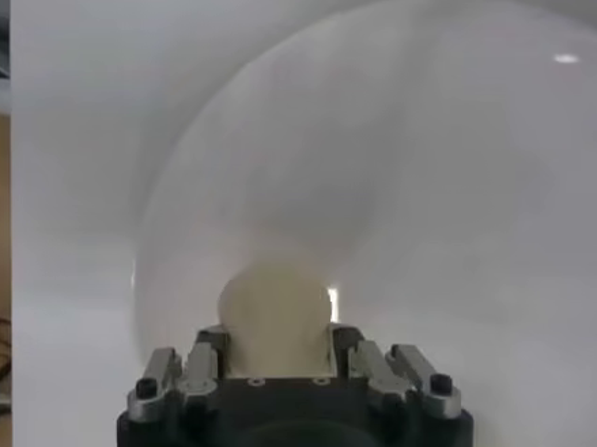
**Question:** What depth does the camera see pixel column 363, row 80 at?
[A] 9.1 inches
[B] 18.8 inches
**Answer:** A

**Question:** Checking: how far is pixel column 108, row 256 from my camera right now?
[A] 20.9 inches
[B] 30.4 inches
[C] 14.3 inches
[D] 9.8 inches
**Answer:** D

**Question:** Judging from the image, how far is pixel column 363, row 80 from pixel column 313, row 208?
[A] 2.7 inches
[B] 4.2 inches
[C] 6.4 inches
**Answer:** A

